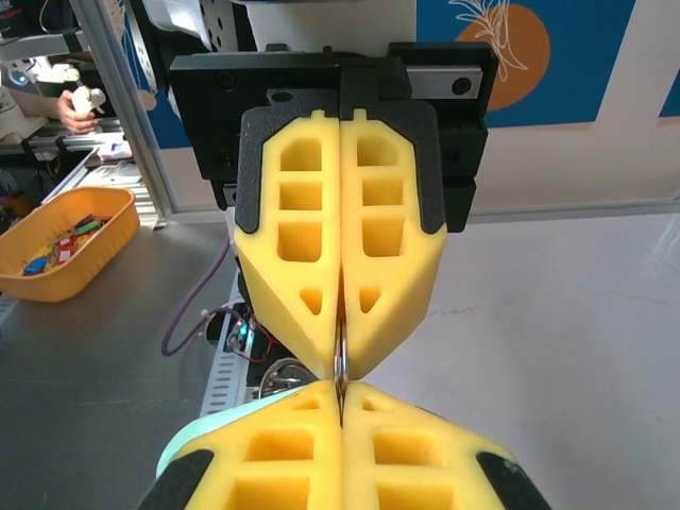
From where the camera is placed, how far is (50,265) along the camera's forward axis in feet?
2.262

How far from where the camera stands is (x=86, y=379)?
1.714 ft

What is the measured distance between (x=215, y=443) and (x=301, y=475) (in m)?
0.016

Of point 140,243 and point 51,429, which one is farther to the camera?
point 140,243

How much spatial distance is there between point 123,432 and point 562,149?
0.814 metres

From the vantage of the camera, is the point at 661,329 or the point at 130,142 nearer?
the point at 661,329

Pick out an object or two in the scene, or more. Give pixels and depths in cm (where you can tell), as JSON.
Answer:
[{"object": "thin metal keyring", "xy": [340, 361]}, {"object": "orange bin", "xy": [65, 239], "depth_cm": 73.8}]

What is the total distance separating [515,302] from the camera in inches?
22.92

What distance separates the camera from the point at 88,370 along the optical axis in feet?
1.751

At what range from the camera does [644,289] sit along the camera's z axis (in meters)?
0.585

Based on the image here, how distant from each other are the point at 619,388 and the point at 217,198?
0.511m

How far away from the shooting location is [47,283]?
60.1 centimetres

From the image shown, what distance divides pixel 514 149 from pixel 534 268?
244 millimetres

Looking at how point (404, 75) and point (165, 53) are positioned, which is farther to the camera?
point (165, 53)

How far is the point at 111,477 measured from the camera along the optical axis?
429 mm

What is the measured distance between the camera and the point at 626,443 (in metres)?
0.425

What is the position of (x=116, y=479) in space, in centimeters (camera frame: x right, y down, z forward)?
(-22.9, 23.2, 42.7)

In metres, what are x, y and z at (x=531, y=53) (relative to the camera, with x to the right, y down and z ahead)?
(0.303, -0.314, 0.646)
